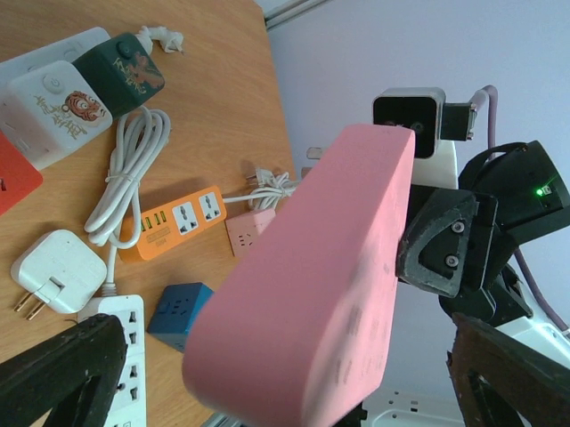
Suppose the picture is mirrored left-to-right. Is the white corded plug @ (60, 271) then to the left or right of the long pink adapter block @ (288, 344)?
right
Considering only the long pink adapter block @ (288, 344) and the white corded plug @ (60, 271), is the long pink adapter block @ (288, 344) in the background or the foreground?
the foreground
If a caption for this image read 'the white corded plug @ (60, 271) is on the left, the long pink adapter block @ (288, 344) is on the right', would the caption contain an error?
no
